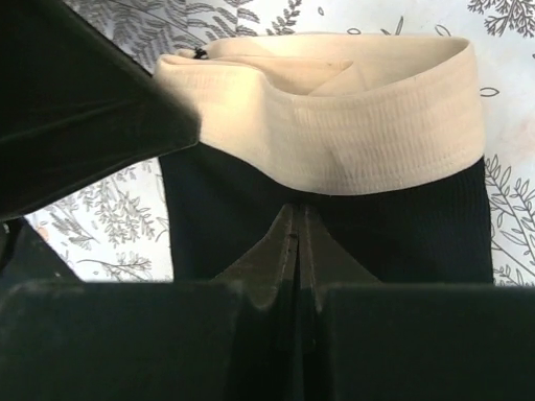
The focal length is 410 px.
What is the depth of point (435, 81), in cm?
11.5
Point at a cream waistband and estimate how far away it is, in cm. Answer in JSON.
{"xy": [334, 114], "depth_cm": 12.3}
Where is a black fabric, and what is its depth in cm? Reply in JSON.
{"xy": [422, 234], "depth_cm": 14.8}
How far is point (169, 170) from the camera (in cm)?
18.0
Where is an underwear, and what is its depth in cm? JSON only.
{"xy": [355, 127], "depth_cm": 12.3}
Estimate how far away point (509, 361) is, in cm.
3.1
